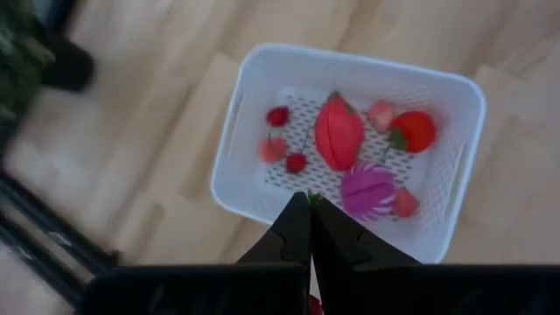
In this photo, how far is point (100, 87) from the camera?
39.9 cm

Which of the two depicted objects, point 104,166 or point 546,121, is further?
point 104,166

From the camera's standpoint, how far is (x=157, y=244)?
36.1cm

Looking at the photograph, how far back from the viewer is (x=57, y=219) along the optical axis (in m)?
0.40

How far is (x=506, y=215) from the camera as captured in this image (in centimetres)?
26.4

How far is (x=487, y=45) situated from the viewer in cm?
27.5

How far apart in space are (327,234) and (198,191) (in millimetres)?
299

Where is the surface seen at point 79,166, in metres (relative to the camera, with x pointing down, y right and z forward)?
(0.009, -0.291, 0.402)

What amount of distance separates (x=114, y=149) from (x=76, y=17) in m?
0.21

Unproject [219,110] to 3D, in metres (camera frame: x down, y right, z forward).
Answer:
(-0.061, -0.077, 0.348)

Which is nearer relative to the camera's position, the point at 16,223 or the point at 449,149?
the point at 449,149

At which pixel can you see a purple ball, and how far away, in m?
(367, 190), 0.252 m

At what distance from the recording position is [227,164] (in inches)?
10.25

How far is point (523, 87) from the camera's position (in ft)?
0.87

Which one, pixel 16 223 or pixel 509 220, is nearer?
pixel 509 220

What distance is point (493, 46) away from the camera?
273mm

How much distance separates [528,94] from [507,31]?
0.06 meters

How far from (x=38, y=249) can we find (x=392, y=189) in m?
0.48

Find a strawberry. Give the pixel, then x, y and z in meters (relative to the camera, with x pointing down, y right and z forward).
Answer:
[412, 129], at (-0.028, 0.119, 0.258)
